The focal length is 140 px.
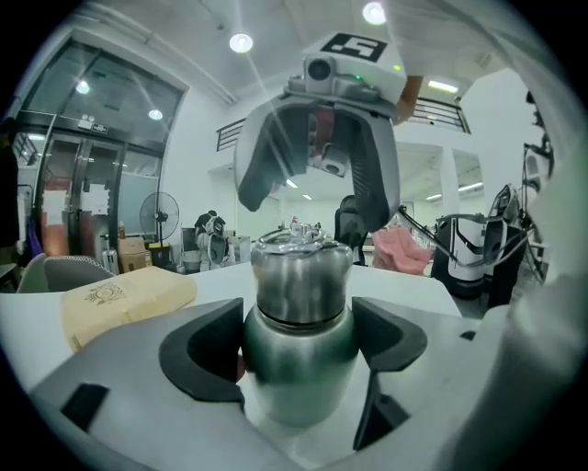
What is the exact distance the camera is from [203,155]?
9.096 ft

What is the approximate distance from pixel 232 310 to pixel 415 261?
198.0 cm

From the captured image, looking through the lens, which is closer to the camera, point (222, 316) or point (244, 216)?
point (222, 316)

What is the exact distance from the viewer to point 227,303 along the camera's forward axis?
7.9cm

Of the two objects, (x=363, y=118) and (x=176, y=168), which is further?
(x=176, y=168)

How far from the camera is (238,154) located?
72mm

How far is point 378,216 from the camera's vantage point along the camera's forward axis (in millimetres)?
64

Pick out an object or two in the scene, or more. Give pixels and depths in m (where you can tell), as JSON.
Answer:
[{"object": "tan block", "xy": [118, 298]}, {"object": "travel cup", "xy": [298, 331], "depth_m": 0.058}, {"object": "lid", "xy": [301, 271]}]

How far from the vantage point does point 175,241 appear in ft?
7.529

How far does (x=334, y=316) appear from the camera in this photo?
0.215 ft

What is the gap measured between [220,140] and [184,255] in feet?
9.938

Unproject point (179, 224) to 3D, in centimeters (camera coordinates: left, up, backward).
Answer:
(239.3, 17.9, -235.0)

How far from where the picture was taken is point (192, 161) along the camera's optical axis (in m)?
2.538

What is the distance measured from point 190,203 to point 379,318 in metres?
3.591

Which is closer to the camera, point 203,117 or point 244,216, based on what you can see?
point 203,117

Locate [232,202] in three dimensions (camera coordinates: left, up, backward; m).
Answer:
(1.886, 0.918, -3.863)

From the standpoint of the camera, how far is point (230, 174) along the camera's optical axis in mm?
3545

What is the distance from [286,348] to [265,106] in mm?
155
